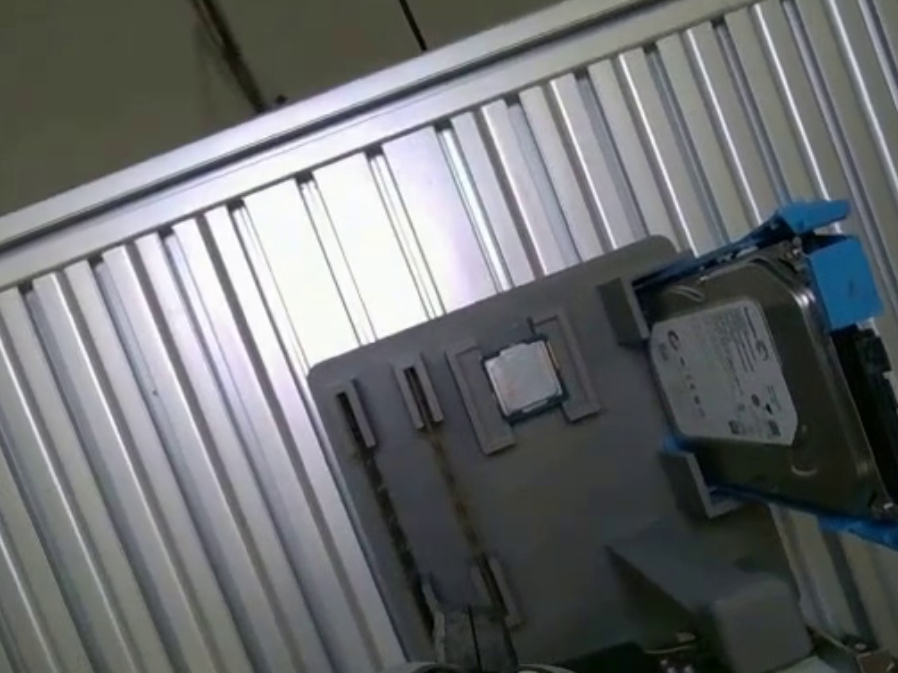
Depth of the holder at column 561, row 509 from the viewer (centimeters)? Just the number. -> 37.2
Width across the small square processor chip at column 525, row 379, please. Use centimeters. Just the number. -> 3.4
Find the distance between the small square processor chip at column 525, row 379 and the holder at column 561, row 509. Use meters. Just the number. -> 0.072
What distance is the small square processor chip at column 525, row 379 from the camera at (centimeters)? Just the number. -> 35.8
